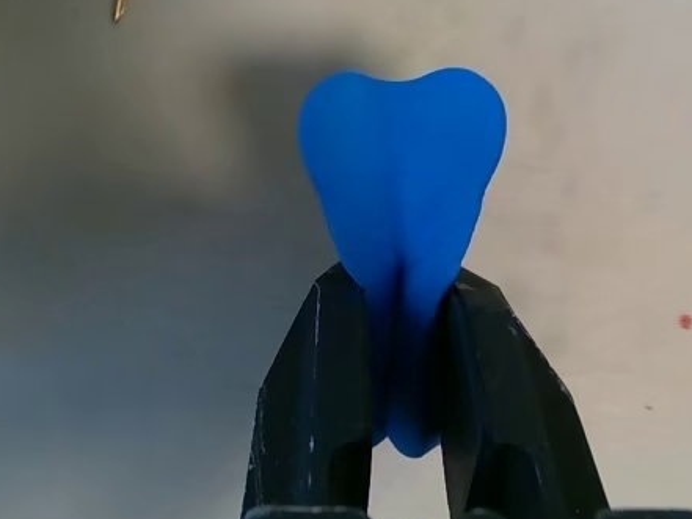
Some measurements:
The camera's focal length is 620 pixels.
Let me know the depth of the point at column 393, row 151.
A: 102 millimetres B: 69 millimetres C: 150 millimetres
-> A
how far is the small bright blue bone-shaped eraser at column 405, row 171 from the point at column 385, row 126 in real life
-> 8 millimetres
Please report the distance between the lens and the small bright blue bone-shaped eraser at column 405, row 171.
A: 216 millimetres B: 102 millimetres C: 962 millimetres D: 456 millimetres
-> B
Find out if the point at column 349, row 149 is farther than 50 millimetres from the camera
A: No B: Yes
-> B
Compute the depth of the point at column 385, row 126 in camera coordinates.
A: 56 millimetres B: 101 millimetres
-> B
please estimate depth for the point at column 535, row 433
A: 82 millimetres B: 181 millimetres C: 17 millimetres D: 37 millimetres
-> A
